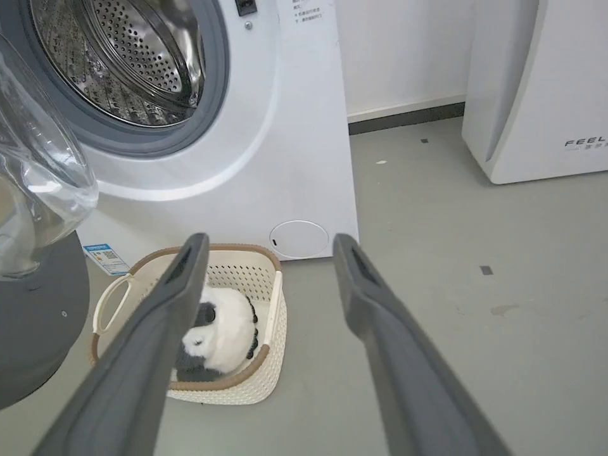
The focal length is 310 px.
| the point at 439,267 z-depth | 0.62 metres |
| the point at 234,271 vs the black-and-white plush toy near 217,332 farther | The point at 234,271 |
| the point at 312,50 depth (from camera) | 0.37 metres |
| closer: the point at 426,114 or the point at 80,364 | The point at 80,364 |
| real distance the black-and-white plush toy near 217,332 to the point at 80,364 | 0.39 metres |
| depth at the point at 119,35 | 0.66 metres |
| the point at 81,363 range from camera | 0.59 metres |
